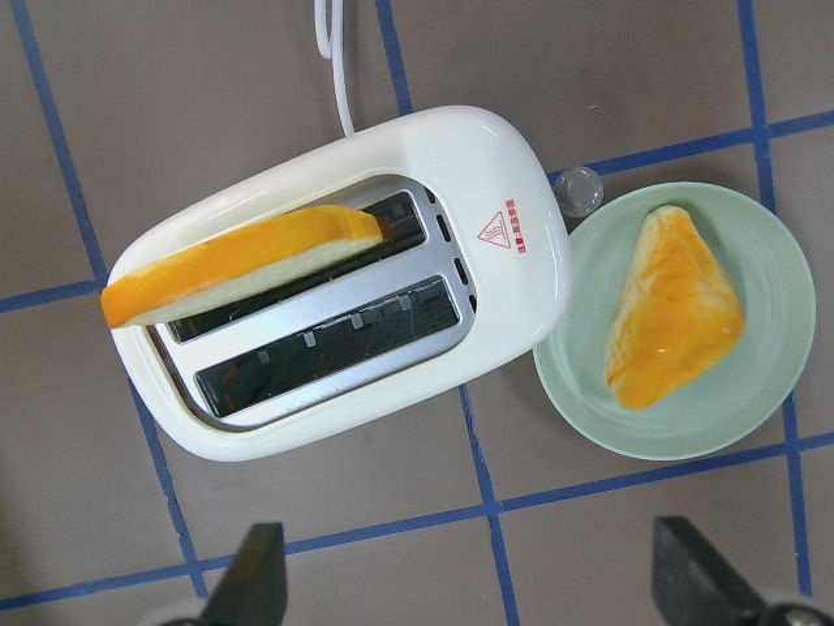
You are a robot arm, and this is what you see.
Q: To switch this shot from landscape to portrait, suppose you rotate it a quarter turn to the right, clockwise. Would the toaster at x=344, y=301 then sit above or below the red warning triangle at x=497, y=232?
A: above
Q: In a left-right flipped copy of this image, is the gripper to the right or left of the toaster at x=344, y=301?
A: left
